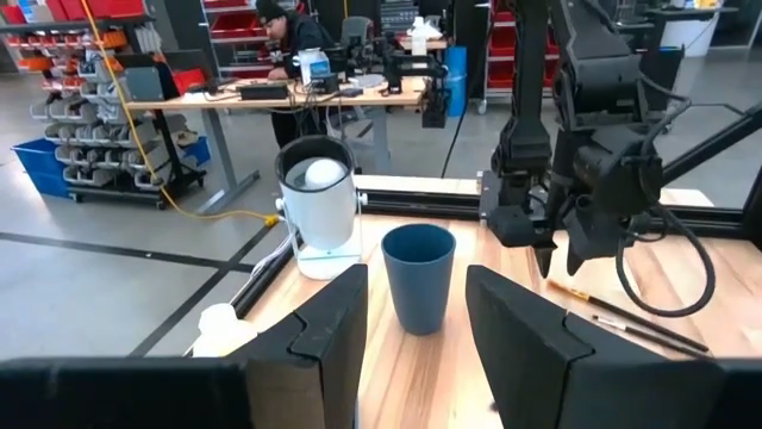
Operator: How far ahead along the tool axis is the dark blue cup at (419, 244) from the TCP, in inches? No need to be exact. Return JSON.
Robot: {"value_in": 14}
